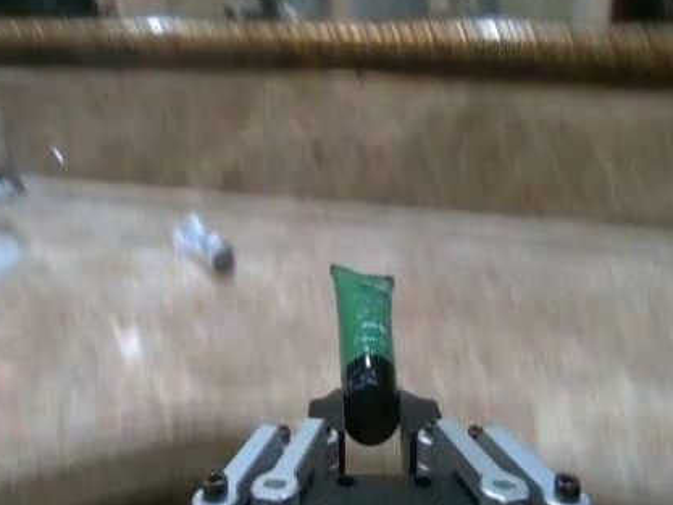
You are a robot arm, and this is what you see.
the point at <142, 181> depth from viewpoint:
769 mm.
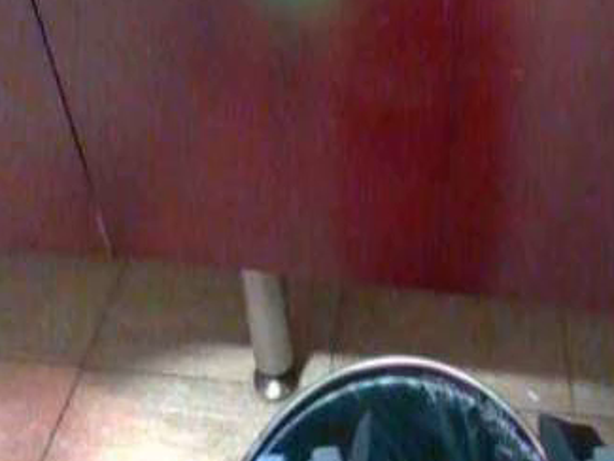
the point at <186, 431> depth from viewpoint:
752 mm.
